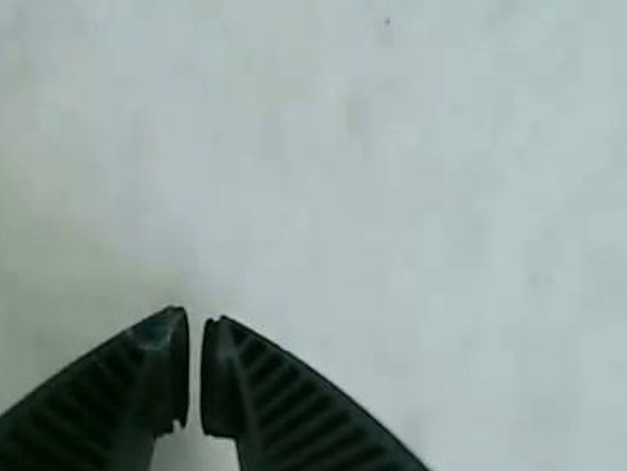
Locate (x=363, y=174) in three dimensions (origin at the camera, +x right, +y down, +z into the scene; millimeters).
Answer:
(9, -11, 137)

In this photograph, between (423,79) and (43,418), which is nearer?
(43,418)

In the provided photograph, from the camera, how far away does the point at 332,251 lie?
135 millimetres

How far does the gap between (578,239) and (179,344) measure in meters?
0.070

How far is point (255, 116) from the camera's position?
137 mm

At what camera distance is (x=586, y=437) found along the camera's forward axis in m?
0.134

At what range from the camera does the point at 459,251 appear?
13.6cm

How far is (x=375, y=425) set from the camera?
104 millimetres

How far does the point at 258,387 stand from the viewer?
0.111 meters

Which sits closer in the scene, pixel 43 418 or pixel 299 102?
pixel 43 418

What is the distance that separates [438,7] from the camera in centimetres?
14.0

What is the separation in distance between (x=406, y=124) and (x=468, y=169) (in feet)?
0.043

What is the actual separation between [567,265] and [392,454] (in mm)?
55

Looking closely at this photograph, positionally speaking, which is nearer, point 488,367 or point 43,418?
point 43,418

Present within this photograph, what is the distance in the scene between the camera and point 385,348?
13.4 centimetres

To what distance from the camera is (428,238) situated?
136 mm

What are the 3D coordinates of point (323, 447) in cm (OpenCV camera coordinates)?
(0.1, 2.7, 10.0)

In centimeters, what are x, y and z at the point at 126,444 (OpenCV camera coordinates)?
(-2.5, 2.8, 10.0)

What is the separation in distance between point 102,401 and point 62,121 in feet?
0.180

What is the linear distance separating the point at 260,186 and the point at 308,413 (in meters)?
0.045

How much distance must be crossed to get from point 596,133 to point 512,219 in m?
0.021
